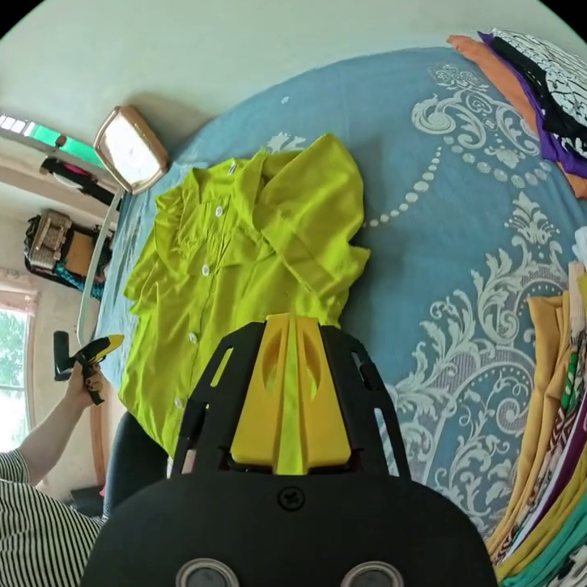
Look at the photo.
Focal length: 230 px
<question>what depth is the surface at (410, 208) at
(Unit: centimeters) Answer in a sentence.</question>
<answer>The surface at (410, 208) appears at a camera distance of 24.2 centimeters.</answer>
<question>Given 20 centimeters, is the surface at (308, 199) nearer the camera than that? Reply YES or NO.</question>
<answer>NO.</answer>
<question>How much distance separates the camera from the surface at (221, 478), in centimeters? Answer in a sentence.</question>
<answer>The surface at (221, 478) appears at a camera distance of 4.2 centimeters.</answer>
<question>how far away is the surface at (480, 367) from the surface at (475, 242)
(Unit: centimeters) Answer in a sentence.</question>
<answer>The Euclidean distance from the surface at (475, 242) to the surface at (480, 367) measures 12.7 centimeters.</answer>
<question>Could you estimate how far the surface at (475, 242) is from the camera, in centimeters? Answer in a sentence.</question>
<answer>The estimated depth of the surface at (475, 242) from the camera is 19.3 centimeters.</answer>
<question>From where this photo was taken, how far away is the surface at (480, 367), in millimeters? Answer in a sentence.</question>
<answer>The distance from the camera to the surface at (480, 367) is 164 millimeters.</answer>
